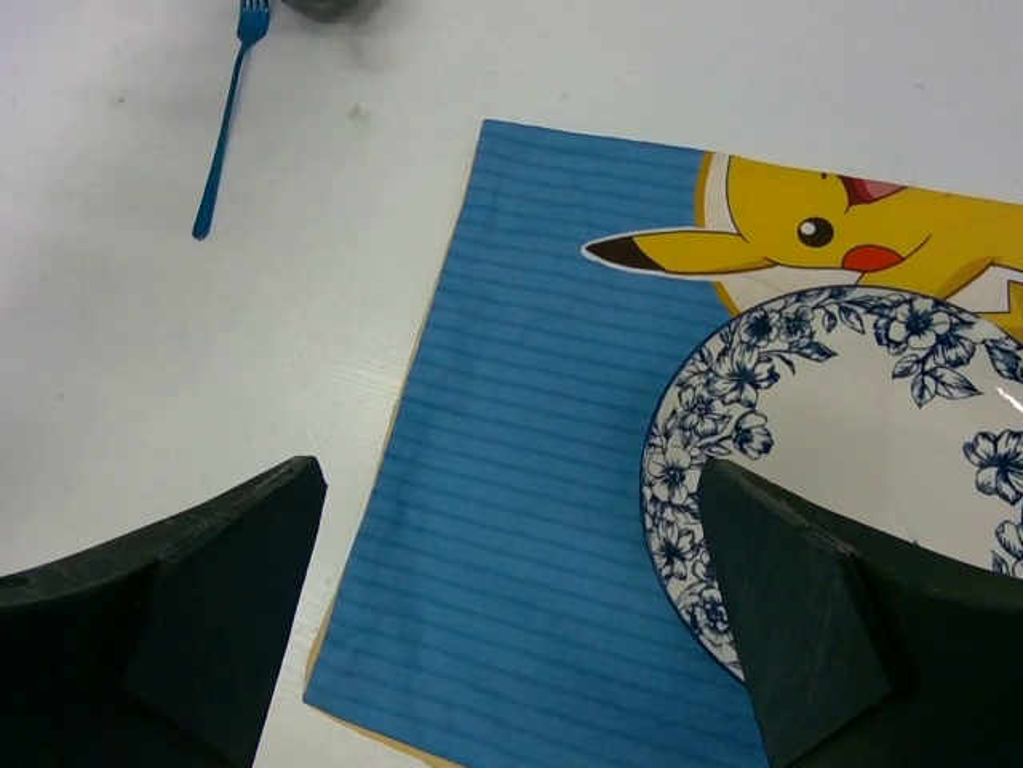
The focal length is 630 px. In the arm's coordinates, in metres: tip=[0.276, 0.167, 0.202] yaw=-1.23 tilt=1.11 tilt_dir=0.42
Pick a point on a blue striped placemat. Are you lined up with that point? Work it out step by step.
Blue striped placemat: pixel (528, 400)
Going straight down, the gripper lands at: (568, 509)
Error right in the image ~ -0.022 m
Error up in the image ~ 0.061 m
Image right, in the arm's axes = (cos(yaw), sin(yaw)) = (cos(-1.23), sin(-1.23)) = (0.334, -0.942)
Image up, in the arm's axes = (-sin(yaw), cos(yaw)) = (0.942, 0.334)
Move = error right * image right + error up * image up = -0.022 * (0.334, -0.942) + 0.061 * (0.942, 0.334) = (0.050, 0.041) m
Target = tip + move = (0.276, 0.167) + (0.050, 0.041) = (0.326, 0.208) m
Length of the move = sqrt(0.050**2 + 0.041**2) = 0.065 m
Lined up (within 0.02 m)? 0.065 >= 0.02, so no
